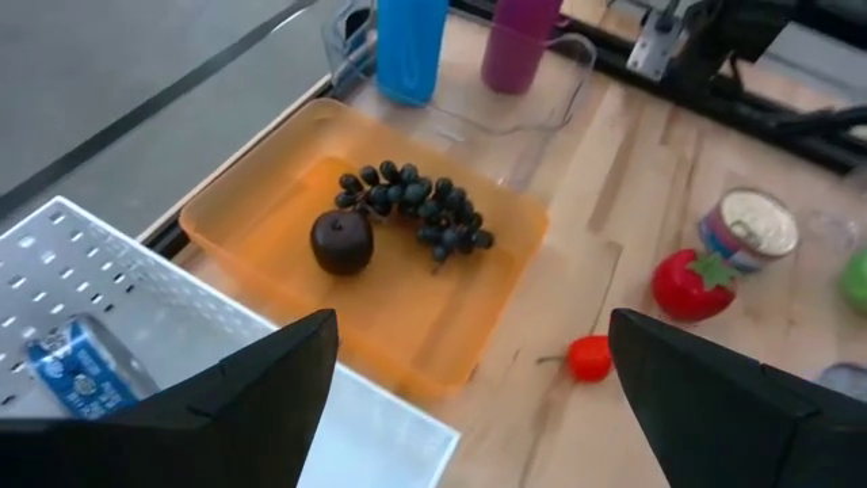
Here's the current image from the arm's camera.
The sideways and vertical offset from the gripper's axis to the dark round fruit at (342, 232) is 9.0cm to the left and 5.7cm down.
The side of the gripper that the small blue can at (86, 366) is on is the left.
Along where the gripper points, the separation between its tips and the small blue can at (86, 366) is 11.5cm.
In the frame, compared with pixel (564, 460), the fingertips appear higher.
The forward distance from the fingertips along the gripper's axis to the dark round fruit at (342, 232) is 25.1cm.
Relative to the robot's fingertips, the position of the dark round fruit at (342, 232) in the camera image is higher.
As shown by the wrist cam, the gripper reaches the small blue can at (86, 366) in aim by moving down.
